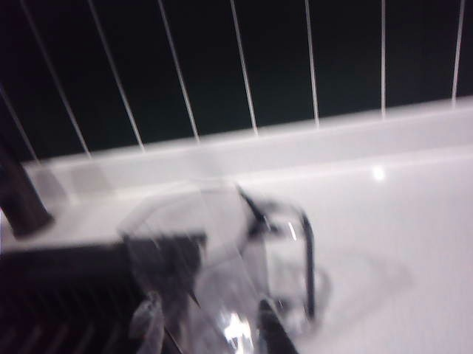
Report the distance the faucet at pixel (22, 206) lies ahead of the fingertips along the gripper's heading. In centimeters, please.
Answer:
25.7 cm
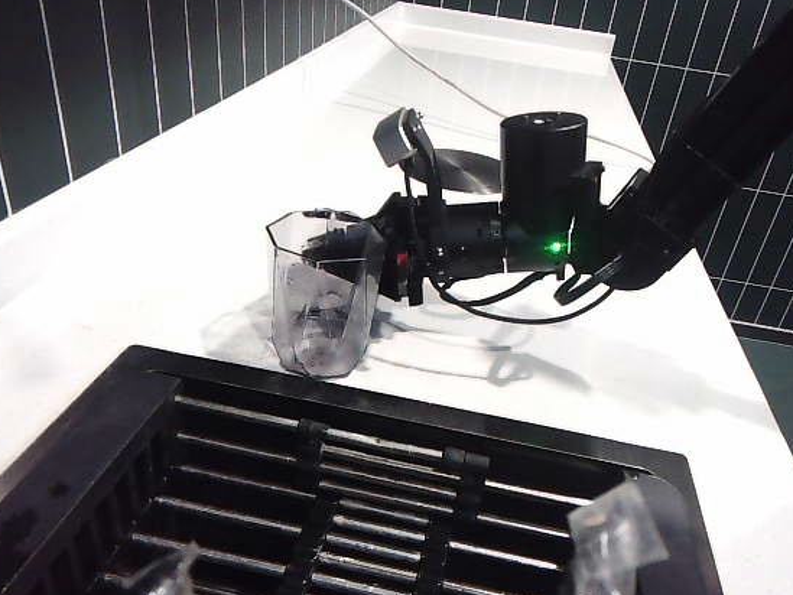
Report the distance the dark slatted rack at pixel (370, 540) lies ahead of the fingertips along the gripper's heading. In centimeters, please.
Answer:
24.7 cm
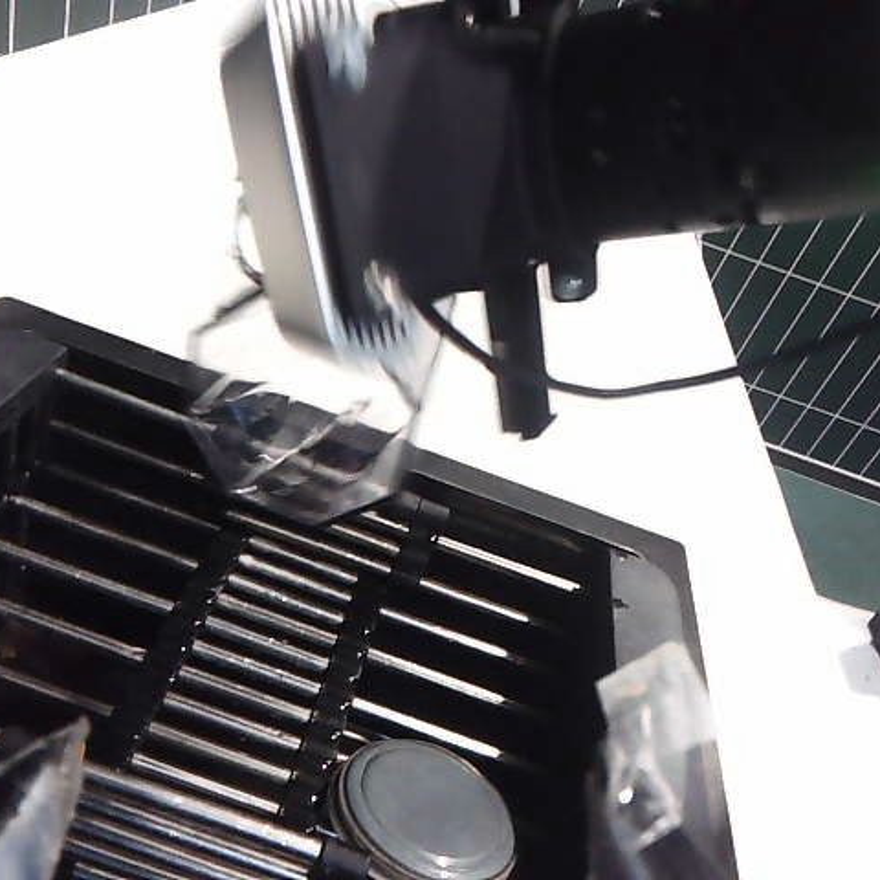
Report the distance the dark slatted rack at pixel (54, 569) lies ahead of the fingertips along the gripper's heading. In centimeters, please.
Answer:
25.7 cm
